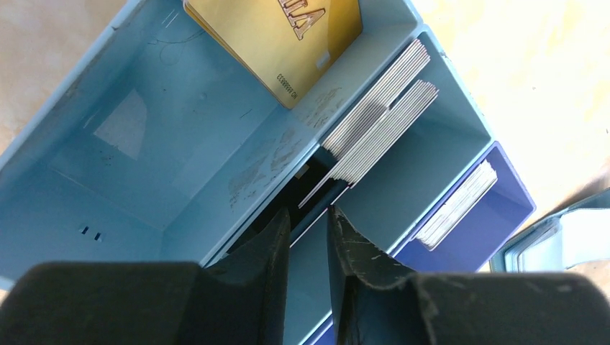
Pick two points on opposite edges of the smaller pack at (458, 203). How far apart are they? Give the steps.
Real span: about 5.4 cm
Edge pixels: (423, 243), (492, 168)
Span in pixels = sqrt((492 - 423)^2 + (243 - 168)^2) = 102 px
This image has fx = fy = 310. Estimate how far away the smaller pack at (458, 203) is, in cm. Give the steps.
Distance from the camera = focal length * real span / span in pixels = 310 * 5.4 / 102 = 16.4 cm
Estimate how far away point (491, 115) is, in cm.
24.7
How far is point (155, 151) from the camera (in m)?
0.168
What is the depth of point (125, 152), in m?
0.164
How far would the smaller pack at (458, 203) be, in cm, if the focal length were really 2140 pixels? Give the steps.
Distance from the camera = focal length * real span / span in pixels = 2140 * 5.4 / 102 = 113.3 cm
